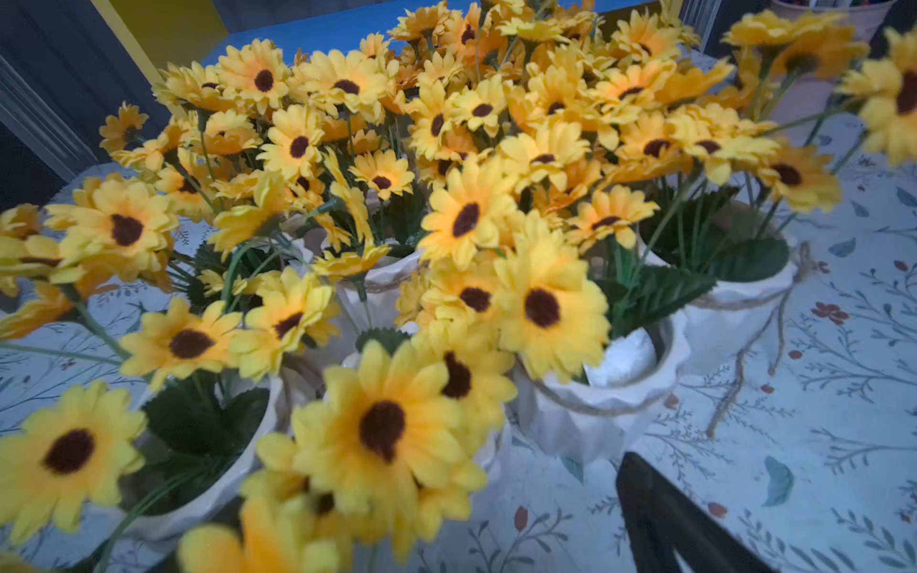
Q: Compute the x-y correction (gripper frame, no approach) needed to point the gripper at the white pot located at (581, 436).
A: right: 6.2 centimetres and down: 4.9 centimetres
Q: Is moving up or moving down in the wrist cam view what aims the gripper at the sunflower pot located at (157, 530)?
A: down
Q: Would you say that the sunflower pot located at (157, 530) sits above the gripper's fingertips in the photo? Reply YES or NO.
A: NO
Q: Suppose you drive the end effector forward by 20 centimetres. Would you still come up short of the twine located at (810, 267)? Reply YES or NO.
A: NO
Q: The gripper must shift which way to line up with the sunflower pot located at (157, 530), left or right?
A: left
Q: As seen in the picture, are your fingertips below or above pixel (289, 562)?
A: above
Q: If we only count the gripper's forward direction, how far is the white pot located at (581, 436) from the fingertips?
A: 5.1 centimetres
